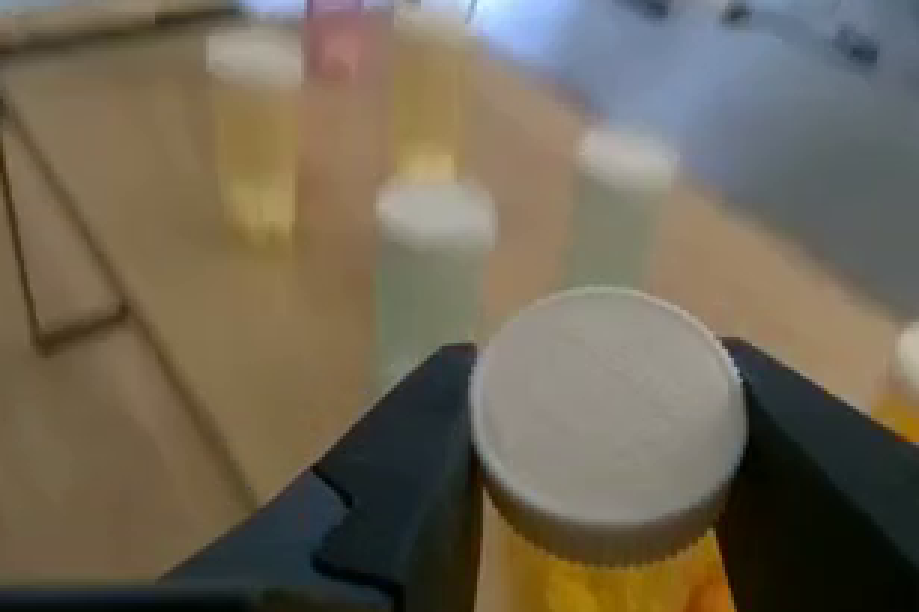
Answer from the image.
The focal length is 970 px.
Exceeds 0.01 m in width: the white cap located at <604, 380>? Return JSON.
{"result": true}
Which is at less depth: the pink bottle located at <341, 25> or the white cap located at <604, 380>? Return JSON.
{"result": "white cap"}
